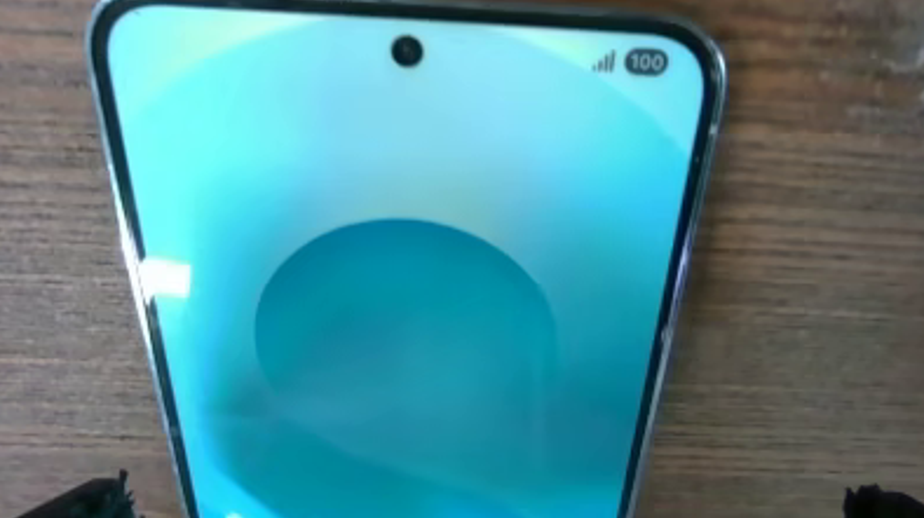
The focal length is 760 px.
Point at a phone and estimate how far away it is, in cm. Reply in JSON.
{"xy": [406, 165], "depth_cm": 9.0}
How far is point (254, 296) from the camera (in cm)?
9.9
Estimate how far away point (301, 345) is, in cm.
10.3
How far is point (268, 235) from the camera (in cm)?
9.5
